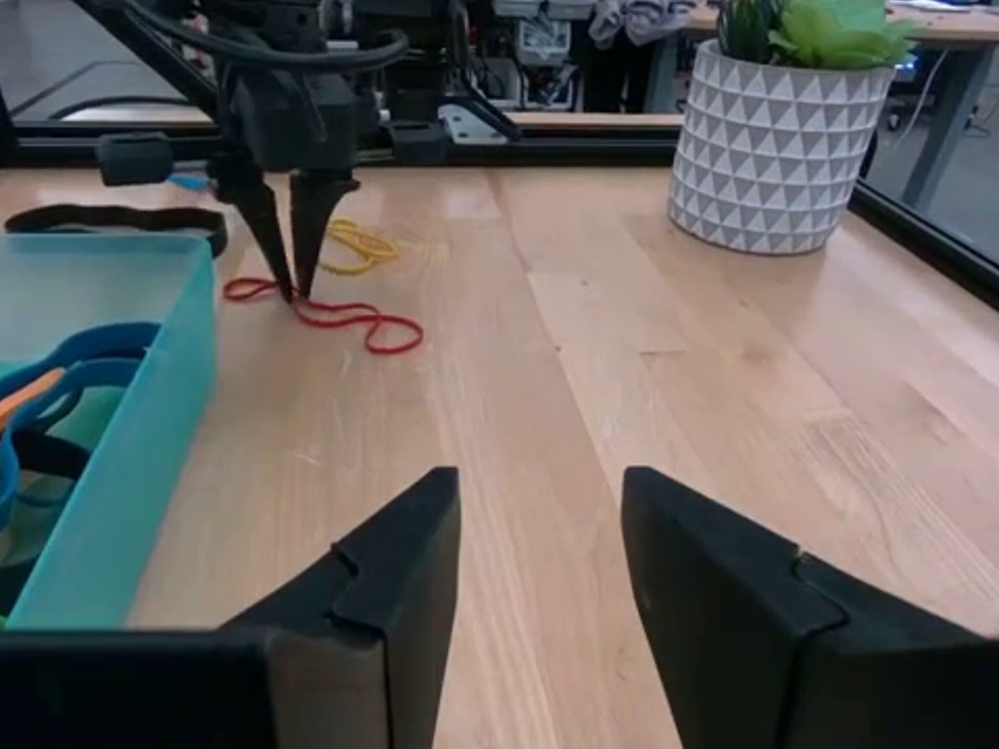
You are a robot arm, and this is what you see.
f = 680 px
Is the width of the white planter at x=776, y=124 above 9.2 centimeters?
Yes
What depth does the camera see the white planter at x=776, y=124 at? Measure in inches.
17.1
